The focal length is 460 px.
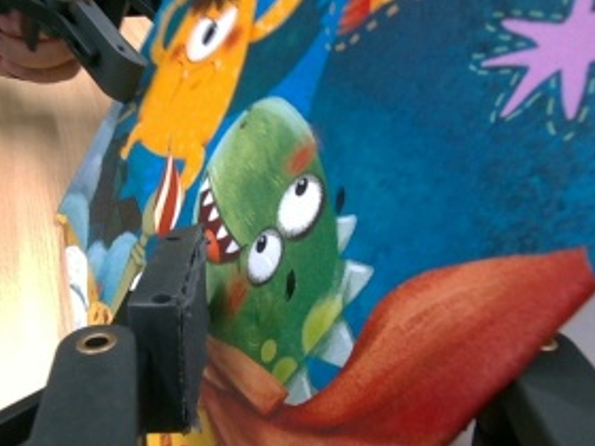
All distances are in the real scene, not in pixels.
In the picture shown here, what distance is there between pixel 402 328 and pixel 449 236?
0.01 m

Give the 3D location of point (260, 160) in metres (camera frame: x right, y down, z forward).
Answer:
(-0.009, -0.015, 0.108)

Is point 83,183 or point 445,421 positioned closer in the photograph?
point 445,421

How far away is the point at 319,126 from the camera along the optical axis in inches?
3.66

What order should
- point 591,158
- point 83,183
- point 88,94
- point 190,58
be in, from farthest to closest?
point 88,94 → point 83,183 → point 190,58 → point 591,158

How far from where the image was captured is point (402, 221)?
7.6 cm

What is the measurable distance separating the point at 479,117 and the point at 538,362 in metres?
0.04

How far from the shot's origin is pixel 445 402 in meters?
0.07

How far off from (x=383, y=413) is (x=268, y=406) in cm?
2.5

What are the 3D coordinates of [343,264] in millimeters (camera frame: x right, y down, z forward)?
(8, 7, 82)

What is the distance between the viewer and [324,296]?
0.272 feet

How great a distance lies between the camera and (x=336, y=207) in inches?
3.37

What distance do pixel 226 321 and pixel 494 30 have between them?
0.07m

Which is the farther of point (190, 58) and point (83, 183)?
point (83, 183)

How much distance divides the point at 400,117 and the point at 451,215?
2.0cm

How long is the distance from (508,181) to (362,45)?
39mm

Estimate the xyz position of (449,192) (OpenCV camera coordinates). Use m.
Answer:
(0.022, -0.005, 0.072)

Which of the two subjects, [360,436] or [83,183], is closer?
[360,436]

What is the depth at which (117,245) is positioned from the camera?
180mm

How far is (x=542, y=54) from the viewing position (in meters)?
0.07

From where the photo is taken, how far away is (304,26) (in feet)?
0.34

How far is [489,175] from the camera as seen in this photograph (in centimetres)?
6.8

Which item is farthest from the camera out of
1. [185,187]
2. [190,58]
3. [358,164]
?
[190,58]
